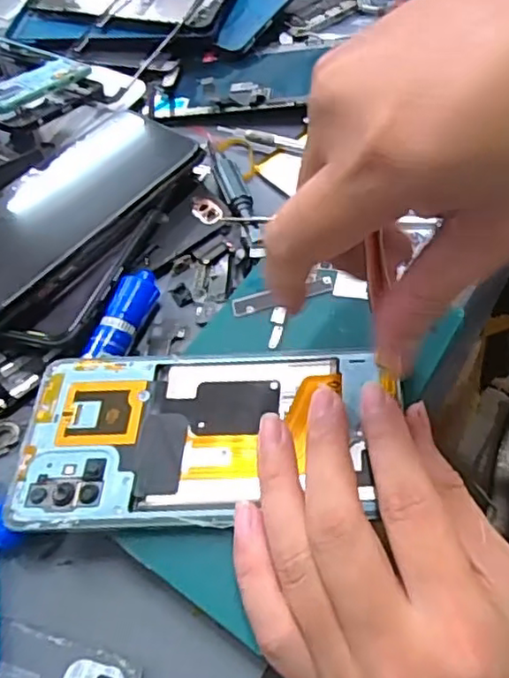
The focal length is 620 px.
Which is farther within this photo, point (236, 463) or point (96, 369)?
point (96, 369)

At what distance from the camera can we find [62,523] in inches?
10.70

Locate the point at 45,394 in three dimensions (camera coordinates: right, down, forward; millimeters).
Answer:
(-89, 22, 300)

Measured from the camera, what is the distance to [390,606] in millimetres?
215

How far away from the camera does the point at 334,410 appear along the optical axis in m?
0.26

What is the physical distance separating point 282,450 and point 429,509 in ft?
0.20

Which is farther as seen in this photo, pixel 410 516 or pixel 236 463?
pixel 236 463

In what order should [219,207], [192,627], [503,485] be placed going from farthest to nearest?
1. [503,485]
2. [219,207]
3. [192,627]

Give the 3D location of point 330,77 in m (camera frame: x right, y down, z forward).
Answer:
(0.022, -0.077, 0.172)

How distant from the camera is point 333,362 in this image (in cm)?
28.3

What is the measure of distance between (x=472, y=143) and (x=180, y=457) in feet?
0.58

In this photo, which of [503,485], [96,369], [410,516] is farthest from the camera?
[503,485]

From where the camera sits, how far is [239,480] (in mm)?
265

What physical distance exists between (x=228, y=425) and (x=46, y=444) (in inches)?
3.02

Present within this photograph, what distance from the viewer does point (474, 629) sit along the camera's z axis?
0.680ft

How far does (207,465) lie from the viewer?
0.27m

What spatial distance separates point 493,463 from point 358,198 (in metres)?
0.89

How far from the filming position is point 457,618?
208 millimetres

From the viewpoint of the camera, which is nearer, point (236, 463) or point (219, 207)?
point (236, 463)

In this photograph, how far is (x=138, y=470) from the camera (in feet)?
0.90

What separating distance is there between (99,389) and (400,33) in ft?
0.66

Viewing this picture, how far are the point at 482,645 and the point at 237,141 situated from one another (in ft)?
1.01

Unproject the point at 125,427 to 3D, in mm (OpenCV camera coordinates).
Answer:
(-52, 35, 286)
